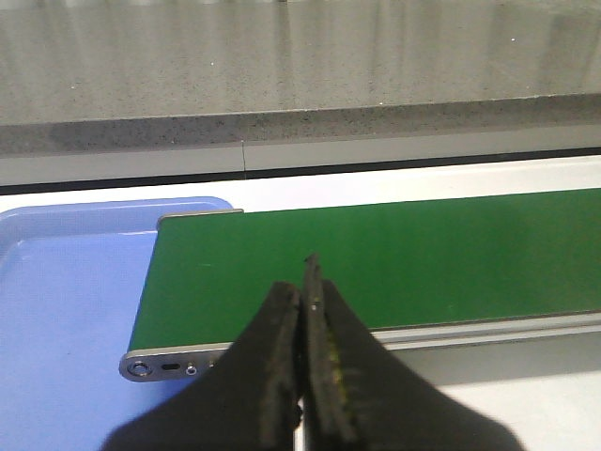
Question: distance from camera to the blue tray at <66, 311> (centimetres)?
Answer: 42.0

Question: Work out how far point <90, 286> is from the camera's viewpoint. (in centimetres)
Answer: 44.7

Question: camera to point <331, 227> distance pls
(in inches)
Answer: 16.3

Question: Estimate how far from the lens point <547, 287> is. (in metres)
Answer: 0.350

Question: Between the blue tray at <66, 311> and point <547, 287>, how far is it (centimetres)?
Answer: 40.6

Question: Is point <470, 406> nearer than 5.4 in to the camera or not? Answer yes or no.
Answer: no

